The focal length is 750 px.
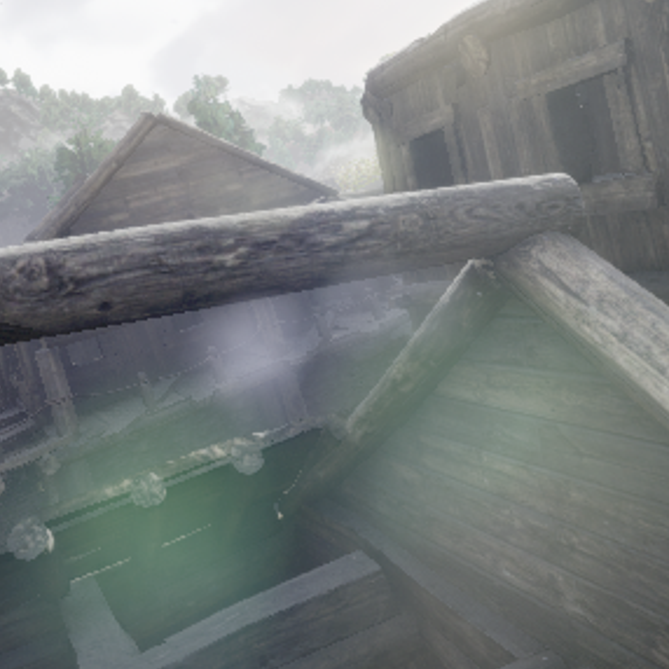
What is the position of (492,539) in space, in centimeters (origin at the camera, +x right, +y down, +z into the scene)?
(106, 134, 528)

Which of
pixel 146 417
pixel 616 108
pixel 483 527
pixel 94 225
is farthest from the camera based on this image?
pixel 94 225

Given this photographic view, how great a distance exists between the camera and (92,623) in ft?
22.0

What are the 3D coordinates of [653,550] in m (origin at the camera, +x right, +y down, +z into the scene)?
(1.60, 1.06, 3.97)

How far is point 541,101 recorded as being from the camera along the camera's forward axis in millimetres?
7131

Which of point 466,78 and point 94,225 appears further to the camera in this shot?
point 94,225

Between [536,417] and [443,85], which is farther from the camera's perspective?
[443,85]

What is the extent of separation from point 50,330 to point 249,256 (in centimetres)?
100

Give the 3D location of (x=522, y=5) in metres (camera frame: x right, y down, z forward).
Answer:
(1.80, -3.17, 6.89)

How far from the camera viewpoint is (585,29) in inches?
256

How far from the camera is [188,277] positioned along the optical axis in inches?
141

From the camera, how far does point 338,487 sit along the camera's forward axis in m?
7.59

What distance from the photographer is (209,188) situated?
18.2 m

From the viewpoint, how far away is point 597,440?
414 cm

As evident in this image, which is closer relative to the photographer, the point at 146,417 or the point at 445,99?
the point at 445,99

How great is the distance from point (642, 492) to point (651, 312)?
919 millimetres

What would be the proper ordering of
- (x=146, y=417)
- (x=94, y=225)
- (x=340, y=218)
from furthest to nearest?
(x=94, y=225), (x=146, y=417), (x=340, y=218)

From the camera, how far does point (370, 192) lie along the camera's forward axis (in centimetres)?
2051

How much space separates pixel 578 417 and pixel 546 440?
0.36m

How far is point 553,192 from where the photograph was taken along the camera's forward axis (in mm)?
4320

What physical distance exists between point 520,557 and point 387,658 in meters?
1.89

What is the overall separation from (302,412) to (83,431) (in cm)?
452

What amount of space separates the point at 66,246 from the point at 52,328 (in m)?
0.39
